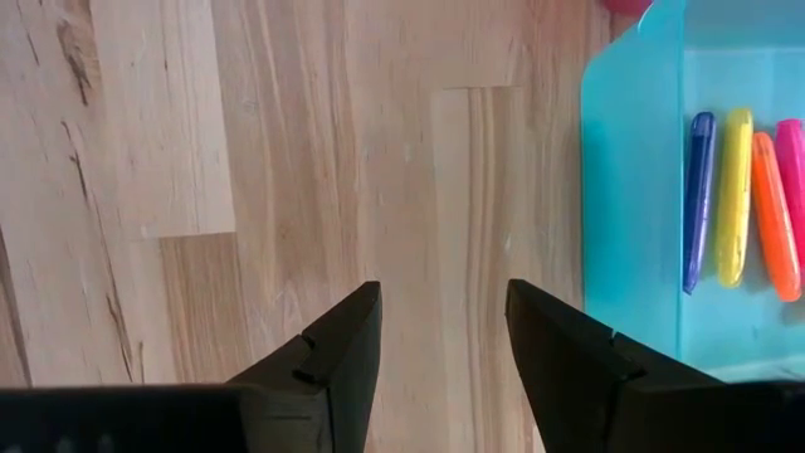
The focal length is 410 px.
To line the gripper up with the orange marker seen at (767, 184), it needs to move 16.5 centimeters to the right.
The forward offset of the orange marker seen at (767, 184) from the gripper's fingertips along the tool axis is 9.9 centimeters.
